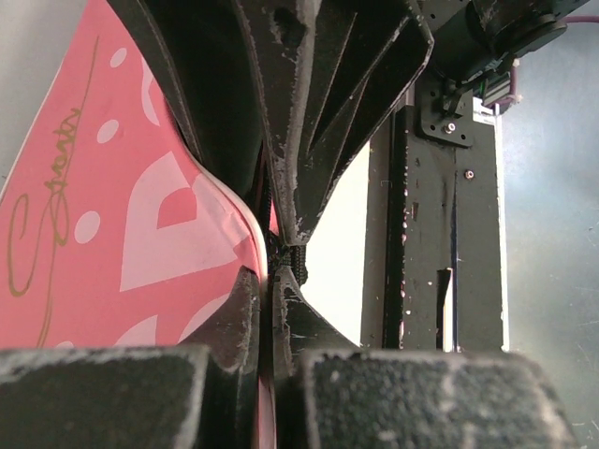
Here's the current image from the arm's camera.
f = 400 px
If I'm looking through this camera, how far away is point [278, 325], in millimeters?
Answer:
roughly 90 mm
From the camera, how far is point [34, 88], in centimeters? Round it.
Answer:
roughly 30 cm
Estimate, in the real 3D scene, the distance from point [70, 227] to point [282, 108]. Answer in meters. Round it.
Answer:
roughly 0.18 m
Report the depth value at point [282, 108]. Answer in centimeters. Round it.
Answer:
roughly 10 cm
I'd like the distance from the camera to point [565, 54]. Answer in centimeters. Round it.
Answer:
roughly 56 cm
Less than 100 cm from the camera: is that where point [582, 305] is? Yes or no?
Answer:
yes
